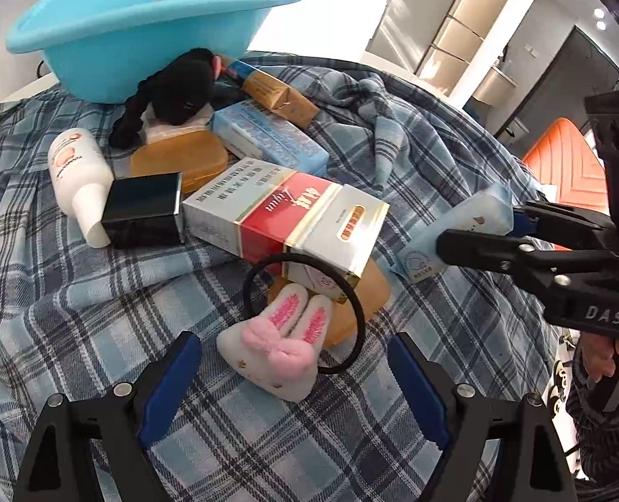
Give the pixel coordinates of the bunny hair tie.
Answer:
(282, 350)

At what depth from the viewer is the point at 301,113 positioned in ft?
0.584

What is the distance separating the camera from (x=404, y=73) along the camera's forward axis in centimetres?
42.9

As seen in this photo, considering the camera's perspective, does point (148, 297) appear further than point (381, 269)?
No

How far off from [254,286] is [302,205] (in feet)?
0.160

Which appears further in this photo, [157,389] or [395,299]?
[395,299]

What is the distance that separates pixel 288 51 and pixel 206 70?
0.900 feet

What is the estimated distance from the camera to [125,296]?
113 millimetres

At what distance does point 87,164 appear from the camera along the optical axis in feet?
0.338

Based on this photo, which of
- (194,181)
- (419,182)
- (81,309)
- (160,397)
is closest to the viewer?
(160,397)

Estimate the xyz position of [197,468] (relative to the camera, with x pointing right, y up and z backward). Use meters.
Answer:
(-0.049, -0.098, -0.083)

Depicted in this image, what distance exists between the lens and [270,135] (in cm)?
15.9

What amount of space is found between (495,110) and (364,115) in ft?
10.843

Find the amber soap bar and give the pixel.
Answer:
[364,302]

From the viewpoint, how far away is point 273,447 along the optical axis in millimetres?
99

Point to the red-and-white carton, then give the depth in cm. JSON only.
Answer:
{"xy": [286, 220], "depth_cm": 11.2}

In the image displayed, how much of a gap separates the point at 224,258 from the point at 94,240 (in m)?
0.072

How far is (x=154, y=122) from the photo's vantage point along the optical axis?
0.474 feet

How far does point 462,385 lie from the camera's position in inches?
2.74

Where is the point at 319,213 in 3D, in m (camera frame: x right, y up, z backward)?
(0.004, 0.017, -0.117)
